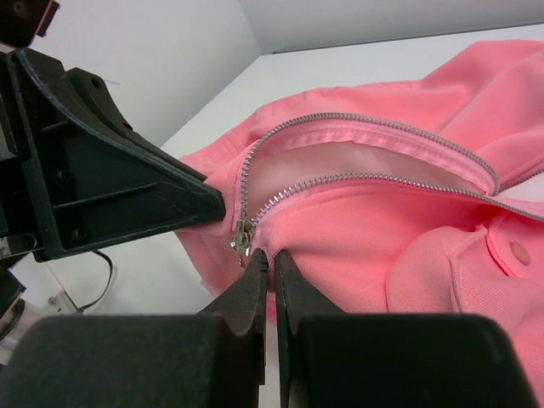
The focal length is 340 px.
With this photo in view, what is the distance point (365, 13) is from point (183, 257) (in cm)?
60.5

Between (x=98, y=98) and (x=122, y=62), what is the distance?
639 mm

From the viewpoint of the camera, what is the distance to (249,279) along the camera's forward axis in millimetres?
106

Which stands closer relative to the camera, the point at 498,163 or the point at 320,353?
the point at 320,353

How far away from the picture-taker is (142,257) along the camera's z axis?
1.611 feet

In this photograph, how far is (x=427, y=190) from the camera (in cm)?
19.6

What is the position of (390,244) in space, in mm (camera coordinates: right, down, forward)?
(66, 22, 191)

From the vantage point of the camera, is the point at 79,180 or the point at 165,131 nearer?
the point at 79,180

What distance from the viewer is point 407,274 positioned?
0.181 metres

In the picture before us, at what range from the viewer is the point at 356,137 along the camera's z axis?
20.5 cm

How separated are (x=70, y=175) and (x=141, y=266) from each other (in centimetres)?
34.3

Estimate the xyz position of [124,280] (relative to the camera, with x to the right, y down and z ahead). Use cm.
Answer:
(-21.6, 10.6, 47.3)

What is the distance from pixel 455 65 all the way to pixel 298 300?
0.471 metres

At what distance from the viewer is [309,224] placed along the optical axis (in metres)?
0.161

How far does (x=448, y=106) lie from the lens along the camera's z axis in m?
0.419

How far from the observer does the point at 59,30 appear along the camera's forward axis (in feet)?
2.067

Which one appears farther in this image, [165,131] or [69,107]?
[165,131]

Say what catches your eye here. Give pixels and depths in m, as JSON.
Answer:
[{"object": "metal slider", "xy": [242, 237], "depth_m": 0.159}]
